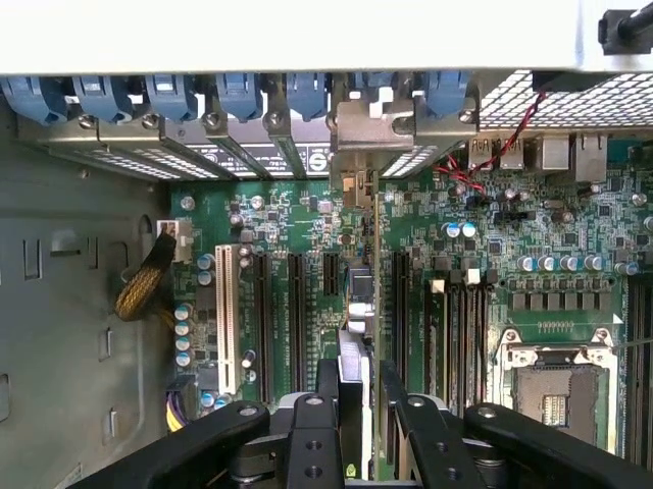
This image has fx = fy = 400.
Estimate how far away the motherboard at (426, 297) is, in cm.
23.9
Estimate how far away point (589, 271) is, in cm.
24.0
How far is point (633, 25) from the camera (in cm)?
8.5
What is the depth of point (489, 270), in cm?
22.2
